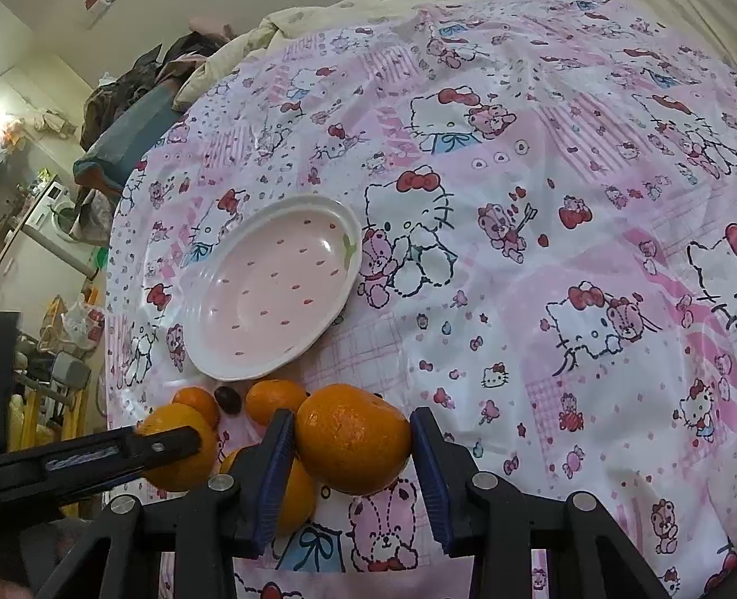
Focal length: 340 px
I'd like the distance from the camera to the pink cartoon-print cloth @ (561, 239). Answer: 8.7 inches
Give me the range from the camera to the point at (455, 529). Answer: 2.3 inches
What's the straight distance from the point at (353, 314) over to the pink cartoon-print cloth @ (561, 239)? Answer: 6.6 inches
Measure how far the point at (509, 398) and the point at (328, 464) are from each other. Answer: 4.5 inches
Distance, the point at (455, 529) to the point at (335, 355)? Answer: 7.6 inches
